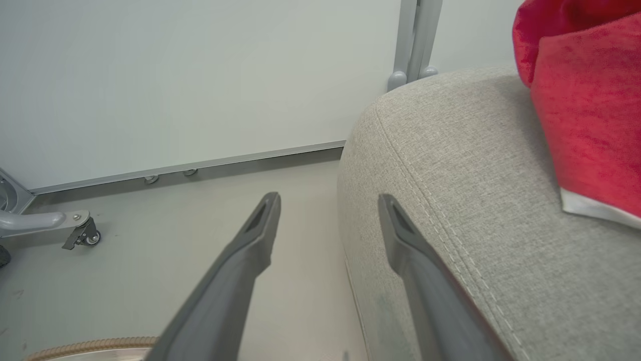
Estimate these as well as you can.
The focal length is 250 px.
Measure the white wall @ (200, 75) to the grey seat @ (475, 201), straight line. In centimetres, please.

50.4 centimetres

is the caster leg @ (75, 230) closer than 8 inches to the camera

no

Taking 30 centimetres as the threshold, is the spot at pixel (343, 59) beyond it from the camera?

yes

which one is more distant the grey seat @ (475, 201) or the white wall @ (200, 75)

the white wall

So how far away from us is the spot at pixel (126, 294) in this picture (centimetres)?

46.9 centimetres

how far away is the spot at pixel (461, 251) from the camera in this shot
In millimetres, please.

139 millimetres

